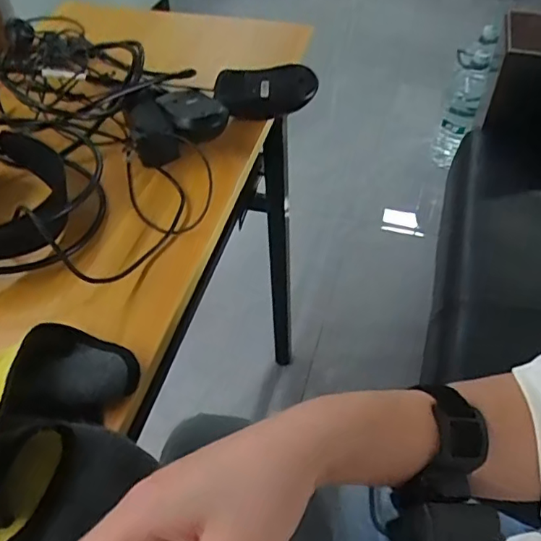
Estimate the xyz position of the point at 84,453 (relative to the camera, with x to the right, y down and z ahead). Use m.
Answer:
(-0.117, 0.115, 0.342)

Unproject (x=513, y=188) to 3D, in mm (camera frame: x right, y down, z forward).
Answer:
(509, -172, 1135)

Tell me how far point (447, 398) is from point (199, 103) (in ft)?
1.285

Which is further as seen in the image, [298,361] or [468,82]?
[468,82]

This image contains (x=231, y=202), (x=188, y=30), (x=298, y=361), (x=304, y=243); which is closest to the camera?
(x=231, y=202)

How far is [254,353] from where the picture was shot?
1225mm

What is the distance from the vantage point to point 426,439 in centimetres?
30.8

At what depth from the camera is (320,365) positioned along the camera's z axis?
1205mm

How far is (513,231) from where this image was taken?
3.152 feet

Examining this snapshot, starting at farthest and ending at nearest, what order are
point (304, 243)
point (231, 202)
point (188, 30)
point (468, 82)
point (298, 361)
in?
1. point (468, 82)
2. point (304, 243)
3. point (298, 361)
4. point (188, 30)
5. point (231, 202)

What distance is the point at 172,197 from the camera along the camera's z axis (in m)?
0.536

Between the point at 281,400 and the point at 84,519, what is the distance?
94.6cm

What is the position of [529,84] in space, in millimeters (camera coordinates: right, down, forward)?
(505, -364, 1060)

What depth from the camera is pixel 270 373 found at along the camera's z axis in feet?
4.066

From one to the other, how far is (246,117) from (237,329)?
0.675m

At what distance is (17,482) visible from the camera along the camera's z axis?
1.051 ft

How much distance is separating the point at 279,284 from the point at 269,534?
768 millimetres

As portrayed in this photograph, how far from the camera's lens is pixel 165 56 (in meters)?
0.907

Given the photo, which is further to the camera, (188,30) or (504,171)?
(504,171)

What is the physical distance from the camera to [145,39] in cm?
90.1

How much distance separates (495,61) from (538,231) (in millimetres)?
803

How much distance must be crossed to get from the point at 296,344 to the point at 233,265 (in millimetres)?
232

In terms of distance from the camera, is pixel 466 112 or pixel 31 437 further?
pixel 466 112
